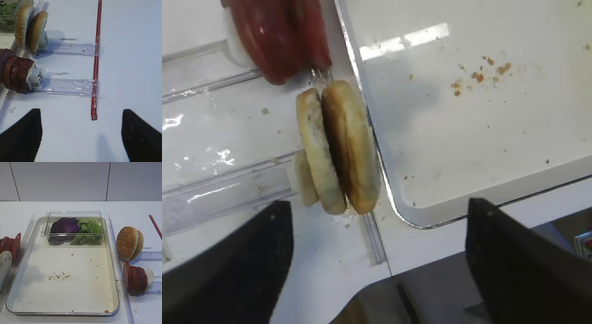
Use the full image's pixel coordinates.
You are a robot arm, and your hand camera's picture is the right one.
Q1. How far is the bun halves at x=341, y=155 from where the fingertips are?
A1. About 93 mm straight-line.

